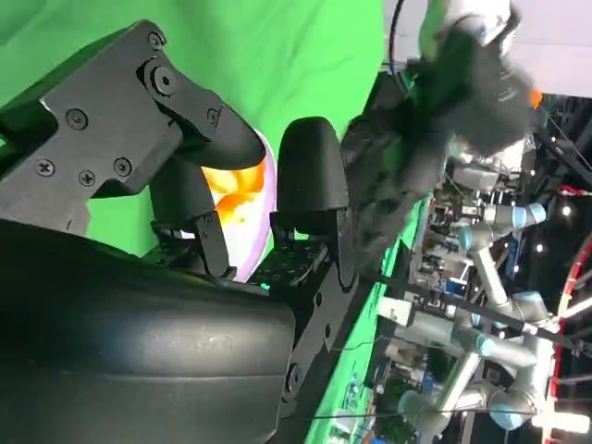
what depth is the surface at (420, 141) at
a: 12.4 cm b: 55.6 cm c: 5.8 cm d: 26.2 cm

d

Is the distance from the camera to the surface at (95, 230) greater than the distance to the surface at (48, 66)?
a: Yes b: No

a

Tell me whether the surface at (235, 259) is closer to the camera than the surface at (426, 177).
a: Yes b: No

b

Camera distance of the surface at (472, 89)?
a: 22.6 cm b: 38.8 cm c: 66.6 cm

a

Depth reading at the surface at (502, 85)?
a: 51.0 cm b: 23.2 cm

b

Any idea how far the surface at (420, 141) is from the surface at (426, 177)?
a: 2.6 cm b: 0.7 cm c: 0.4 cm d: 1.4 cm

a

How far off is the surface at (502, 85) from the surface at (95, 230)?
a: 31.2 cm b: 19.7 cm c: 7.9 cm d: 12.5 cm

a

